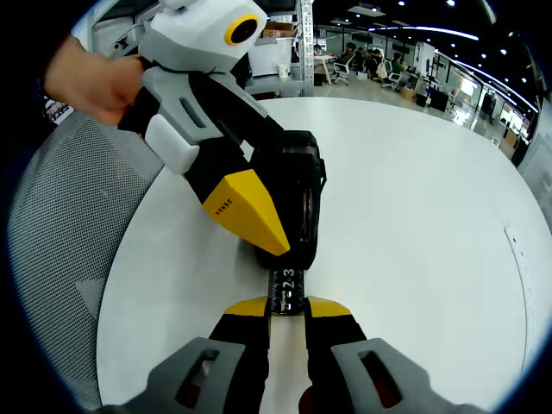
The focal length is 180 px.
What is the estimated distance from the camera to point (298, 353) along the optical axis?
0.326 feet

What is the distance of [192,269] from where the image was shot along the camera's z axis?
0.476 ft

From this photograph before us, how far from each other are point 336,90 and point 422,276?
13.163ft

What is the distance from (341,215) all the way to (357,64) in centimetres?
592.9

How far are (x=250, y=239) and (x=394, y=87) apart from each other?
5328 millimetres

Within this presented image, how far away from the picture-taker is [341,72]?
10.537ft

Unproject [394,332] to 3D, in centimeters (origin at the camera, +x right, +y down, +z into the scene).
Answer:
(8.5, 9.3, 9.7)

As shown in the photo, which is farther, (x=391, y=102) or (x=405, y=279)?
(x=391, y=102)

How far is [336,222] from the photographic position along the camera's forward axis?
0.167 meters

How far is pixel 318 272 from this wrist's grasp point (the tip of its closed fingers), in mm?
30

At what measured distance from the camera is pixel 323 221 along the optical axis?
0.554ft

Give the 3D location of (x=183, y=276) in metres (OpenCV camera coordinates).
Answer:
(-0.091, 0.059, 0.141)

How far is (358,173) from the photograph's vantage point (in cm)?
20.8

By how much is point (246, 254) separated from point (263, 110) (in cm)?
13.1

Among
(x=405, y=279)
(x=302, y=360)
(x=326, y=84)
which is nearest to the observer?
(x=302, y=360)

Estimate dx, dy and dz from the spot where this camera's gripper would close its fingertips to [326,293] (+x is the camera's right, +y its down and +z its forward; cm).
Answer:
(2.9, 0.1, 0.1)

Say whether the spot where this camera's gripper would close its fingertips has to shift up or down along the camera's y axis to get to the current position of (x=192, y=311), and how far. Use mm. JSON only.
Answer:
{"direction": "down", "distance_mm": 21}

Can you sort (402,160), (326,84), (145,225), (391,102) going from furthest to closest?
(326,84) → (391,102) → (402,160) → (145,225)

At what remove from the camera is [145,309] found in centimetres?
11.8

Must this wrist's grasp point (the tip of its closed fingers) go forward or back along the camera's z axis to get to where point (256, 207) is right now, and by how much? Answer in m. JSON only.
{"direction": "back", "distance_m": 0.040}

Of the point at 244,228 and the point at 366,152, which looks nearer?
the point at 244,228

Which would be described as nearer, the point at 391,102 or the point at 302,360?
the point at 302,360

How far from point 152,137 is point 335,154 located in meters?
0.221

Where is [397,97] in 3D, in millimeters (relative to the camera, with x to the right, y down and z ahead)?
(2610, -2615, 2968)

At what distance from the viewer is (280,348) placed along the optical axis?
0.103 m

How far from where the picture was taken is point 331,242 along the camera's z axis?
15.4 cm

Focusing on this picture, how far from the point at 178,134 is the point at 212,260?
11.5cm
